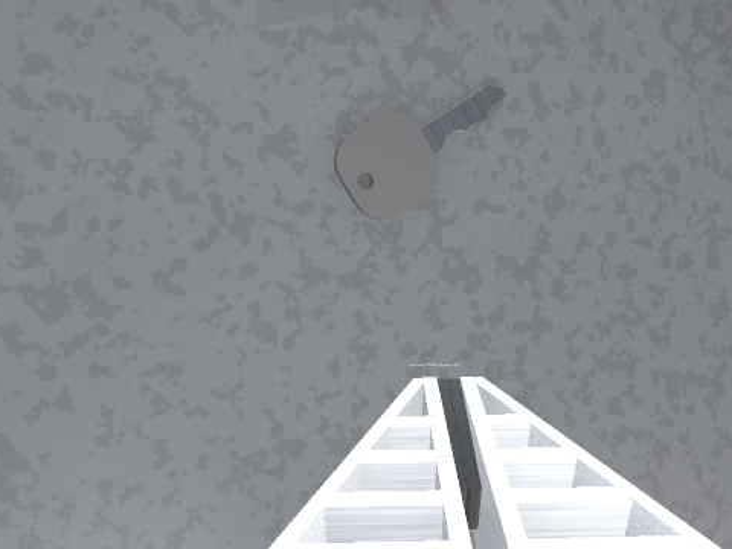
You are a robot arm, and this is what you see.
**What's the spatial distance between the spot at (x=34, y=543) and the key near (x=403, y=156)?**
~0.122 m

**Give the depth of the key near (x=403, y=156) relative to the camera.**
~0.163 m

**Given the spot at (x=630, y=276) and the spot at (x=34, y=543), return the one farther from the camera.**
the spot at (x=630, y=276)

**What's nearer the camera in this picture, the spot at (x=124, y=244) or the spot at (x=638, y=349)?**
the spot at (x=124, y=244)

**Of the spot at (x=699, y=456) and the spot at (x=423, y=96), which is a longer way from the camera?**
the spot at (x=699, y=456)

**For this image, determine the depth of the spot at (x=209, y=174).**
~0.155 m

